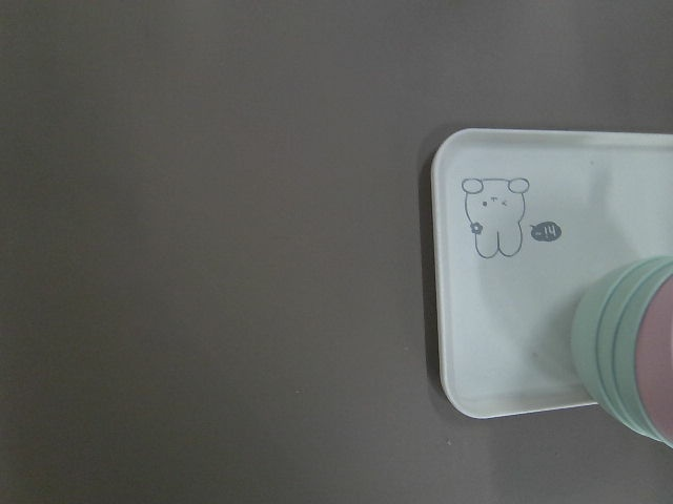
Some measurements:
Say the depth of the point at [483, 302]. Approx. 15.1 inches.
Based on this photo, what's the distance between the point at [465, 478] and the point at [338, 224]? Approx. 8.7 inches.
From the camera, how far is the point at [103, 143]? Approx. 12.5 inches.
